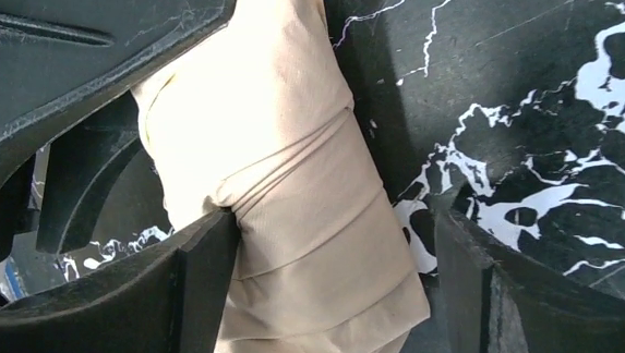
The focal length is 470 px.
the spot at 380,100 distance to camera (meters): 0.160
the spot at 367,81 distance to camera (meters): 0.161
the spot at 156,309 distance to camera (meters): 0.091
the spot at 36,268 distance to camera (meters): 0.339
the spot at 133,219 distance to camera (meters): 0.257
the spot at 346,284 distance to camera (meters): 0.147
